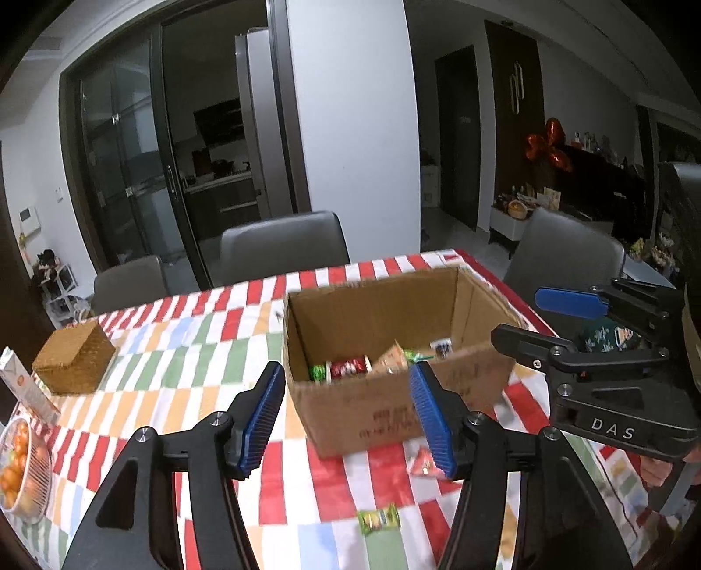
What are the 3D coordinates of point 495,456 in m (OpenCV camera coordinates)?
(0.043, 0.045, 0.059)

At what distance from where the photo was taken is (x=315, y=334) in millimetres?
352

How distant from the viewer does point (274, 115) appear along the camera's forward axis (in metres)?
1.131

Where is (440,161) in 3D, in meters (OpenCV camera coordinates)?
(1.239, -1.814, 3.077)

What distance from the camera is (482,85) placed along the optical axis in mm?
1700

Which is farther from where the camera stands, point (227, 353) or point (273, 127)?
point (273, 127)

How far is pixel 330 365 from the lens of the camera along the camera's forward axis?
0.380m

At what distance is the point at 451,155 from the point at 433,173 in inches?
16.32

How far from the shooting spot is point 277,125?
1157mm

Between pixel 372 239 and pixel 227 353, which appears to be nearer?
pixel 227 353

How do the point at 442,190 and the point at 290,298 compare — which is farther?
the point at 442,190

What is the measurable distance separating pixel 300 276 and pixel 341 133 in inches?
34.84

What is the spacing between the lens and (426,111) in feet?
9.174

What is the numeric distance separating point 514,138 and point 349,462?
2.743m

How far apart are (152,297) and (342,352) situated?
657 mm

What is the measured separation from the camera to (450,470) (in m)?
0.064

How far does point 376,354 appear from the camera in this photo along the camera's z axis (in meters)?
0.392
